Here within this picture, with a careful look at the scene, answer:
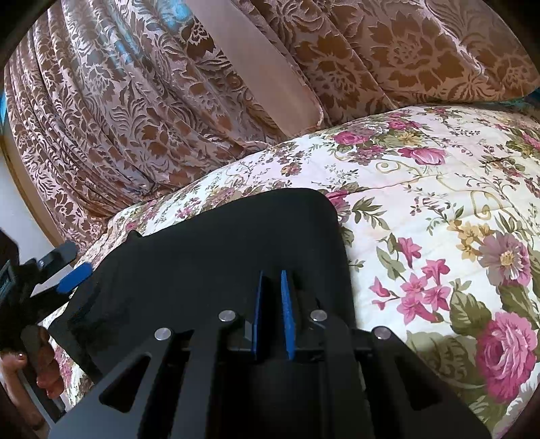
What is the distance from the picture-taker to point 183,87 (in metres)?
0.352

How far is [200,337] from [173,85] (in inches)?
20.10

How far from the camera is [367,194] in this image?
18.6 cm

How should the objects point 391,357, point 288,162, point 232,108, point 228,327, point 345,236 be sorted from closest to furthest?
point 391,357, point 228,327, point 345,236, point 288,162, point 232,108

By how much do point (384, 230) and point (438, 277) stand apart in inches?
2.35

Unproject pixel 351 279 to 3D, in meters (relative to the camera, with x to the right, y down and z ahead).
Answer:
(0.055, 0.035, 0.128)

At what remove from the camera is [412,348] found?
74 millimetres

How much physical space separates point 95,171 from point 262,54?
2.025ft

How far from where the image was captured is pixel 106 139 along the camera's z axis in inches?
16.70

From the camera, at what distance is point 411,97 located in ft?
1.046

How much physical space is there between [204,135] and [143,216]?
28.2 cm

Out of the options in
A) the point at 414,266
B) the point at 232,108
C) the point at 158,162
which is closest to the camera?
the point at 414,266

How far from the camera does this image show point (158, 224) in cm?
38.8

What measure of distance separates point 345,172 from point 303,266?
16.1cm

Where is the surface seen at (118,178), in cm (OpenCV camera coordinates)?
(-48.1, -15.3, 51.8)

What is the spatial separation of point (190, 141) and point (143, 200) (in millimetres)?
286

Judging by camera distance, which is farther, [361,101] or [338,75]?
[361,101]

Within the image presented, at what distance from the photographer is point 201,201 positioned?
14.69 inches

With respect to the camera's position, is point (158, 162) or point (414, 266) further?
point (158, 162)

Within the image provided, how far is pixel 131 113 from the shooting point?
382 mm

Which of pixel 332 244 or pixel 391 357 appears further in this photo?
pixel 332 244

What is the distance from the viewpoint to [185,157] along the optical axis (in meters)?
0.505

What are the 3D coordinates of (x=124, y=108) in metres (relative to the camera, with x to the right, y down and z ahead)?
(-0.370, -0.301, 0.368)
